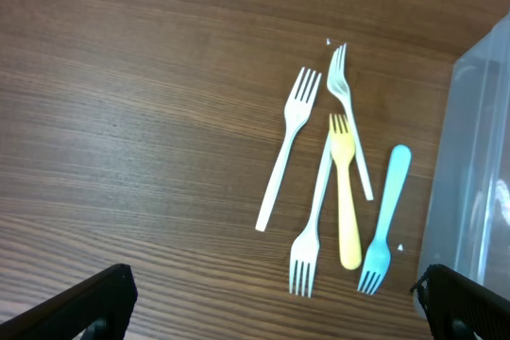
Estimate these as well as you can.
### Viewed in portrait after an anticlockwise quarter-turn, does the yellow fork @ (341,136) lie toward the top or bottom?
top

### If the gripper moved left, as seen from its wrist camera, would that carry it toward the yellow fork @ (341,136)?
no

